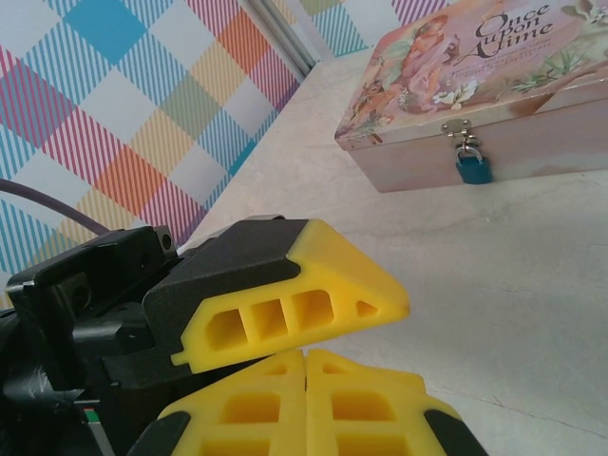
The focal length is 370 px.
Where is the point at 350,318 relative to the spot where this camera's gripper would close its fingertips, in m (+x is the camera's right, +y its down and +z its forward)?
(0.012, -0.012, 0.005)

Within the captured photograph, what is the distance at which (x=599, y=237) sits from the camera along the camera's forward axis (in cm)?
25.5

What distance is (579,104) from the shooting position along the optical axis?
0.243m

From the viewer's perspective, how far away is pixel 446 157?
328 millimetres

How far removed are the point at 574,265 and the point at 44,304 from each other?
0.301 m

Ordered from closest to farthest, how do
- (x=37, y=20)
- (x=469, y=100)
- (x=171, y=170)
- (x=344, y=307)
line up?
(x=344, y=307), (x=469, y=100), (x=37, y=20), (x=171, y=170)

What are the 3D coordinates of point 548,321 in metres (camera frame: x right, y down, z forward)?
(0.165, 0.061, 0.245)

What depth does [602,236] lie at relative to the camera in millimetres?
255

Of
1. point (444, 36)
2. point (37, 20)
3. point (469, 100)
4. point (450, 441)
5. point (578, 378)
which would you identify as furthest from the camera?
point (37, 20)

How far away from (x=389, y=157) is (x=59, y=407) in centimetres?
31.7

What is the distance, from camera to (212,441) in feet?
0.191

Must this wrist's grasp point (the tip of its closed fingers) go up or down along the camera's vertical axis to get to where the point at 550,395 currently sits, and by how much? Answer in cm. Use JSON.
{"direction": "down", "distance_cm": 6.5}

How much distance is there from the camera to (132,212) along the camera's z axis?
2.124 feet

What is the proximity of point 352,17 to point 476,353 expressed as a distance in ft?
1.942

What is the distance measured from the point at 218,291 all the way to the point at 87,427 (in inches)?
2.32

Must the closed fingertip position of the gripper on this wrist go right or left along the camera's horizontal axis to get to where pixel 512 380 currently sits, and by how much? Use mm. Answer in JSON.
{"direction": "right", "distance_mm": 136}

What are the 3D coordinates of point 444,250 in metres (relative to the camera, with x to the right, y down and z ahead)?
(0.126, 0.018, 0.325)

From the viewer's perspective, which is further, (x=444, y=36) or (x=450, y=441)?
(x=444, y=36)

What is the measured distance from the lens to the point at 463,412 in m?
0.245

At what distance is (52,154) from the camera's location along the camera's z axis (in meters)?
0.562

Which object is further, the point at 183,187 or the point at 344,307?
the point at 183,187

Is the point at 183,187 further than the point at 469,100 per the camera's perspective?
Yes

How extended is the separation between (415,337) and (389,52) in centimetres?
30.0

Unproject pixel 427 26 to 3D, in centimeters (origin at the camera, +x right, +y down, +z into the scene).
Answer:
(13.5, -21.5, 39.1)

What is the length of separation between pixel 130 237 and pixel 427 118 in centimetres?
26.1

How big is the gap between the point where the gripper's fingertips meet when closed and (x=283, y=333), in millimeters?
10

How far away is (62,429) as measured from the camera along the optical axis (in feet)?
0.374
